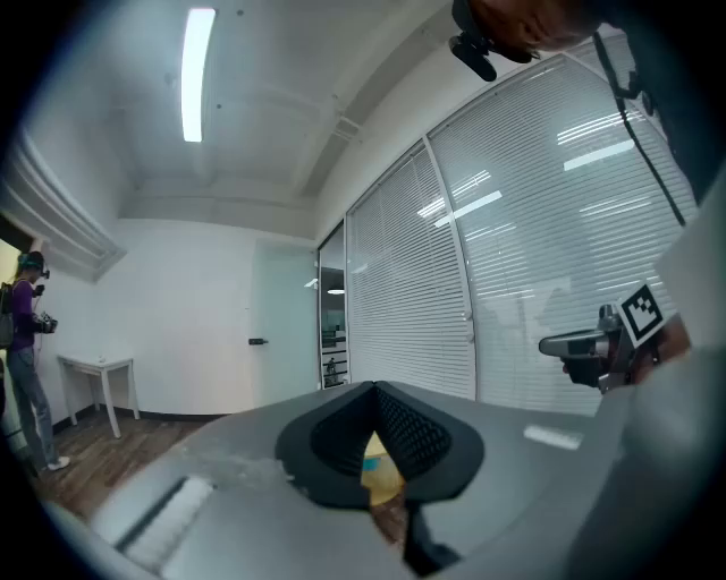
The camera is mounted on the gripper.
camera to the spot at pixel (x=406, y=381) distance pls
972 millimeters.

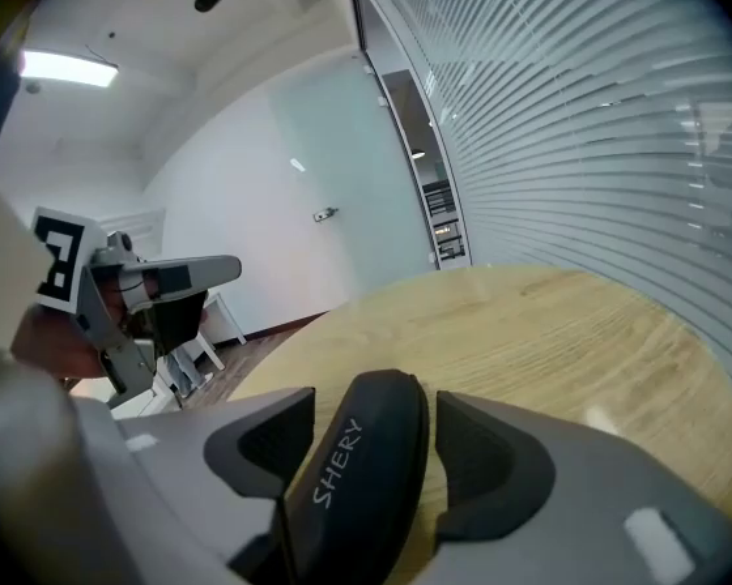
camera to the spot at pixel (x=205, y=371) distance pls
2040 millimeters.

